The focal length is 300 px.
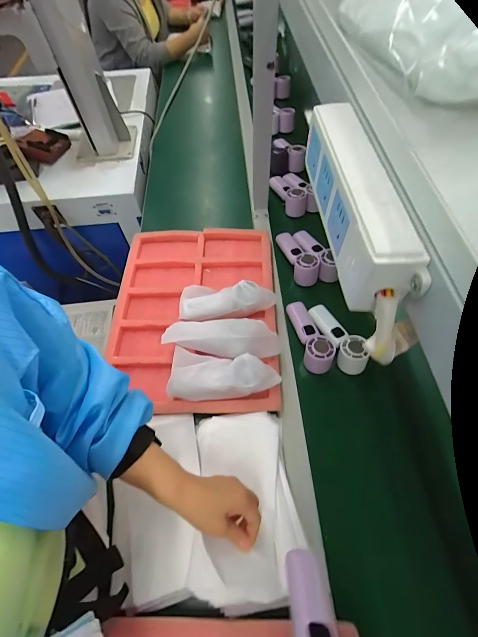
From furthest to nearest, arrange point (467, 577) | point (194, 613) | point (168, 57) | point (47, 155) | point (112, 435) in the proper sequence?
point (168, 57) > point (47, 155) > point (467, 577) > point (194, 613) > point (112, 435)

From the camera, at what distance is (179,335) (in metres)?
0.542

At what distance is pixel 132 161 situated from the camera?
92.3cm

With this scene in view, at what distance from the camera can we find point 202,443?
0.487m

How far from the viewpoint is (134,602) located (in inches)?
15.74

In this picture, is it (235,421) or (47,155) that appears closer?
(235,421)

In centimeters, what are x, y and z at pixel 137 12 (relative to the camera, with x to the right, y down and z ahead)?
(-38.5, -116.2, 115.1)

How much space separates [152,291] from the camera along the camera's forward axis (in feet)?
2.155

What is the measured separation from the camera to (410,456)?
0.584 m

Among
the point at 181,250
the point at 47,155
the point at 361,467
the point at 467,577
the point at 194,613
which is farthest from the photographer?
the point at 47,155

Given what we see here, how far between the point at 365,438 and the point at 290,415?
0.185 m

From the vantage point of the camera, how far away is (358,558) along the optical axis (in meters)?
0.541

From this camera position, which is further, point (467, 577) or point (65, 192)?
point (65, 192)

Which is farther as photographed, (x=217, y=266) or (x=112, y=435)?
(x=217, y=266)

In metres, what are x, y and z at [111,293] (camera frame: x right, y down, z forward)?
(-0.469, -0.092, 1.112)

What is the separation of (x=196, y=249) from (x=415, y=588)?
2.481 feet

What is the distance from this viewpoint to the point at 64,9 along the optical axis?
66.6cm

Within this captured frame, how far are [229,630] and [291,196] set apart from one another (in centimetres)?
81.8

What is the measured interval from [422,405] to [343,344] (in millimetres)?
202

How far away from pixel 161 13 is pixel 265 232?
1.333 metres

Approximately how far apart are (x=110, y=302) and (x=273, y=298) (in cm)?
65.9

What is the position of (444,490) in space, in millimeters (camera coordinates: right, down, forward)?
(368, 308, 543)

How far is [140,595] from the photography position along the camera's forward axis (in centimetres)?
40.8
